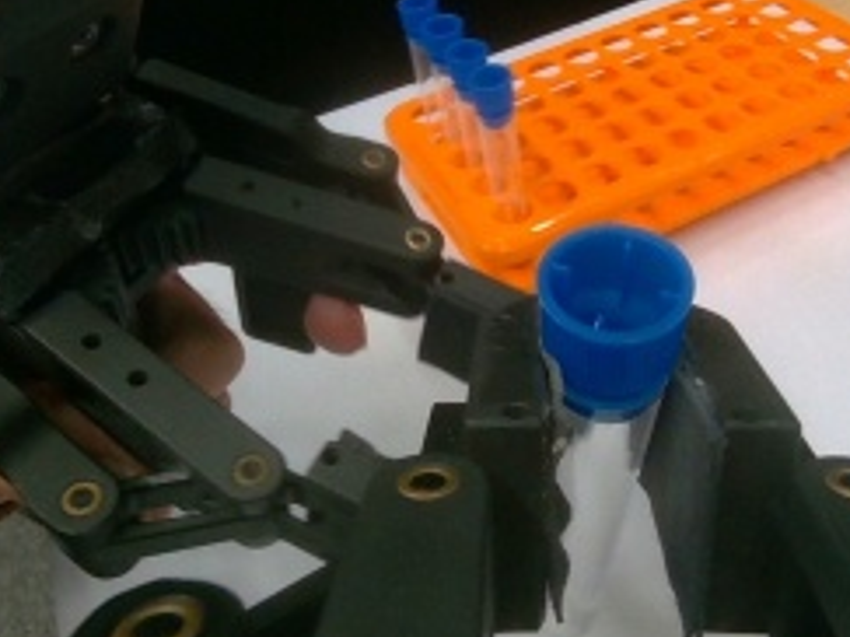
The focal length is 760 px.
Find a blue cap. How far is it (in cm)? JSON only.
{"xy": [613, 281], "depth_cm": 9.1}
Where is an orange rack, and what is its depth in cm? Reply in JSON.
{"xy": [697, 103], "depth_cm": 37.3}
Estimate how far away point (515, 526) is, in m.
0.081
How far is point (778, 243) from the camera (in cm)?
36.3
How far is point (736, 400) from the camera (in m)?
0.080
